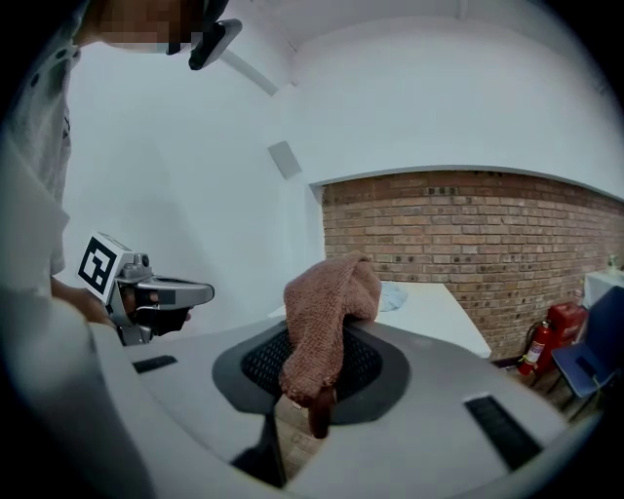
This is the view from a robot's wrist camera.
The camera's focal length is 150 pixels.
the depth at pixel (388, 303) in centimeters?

55.6cm

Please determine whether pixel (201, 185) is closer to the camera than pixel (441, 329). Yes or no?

No

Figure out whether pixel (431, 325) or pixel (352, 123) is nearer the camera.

Pixel (431, 325)

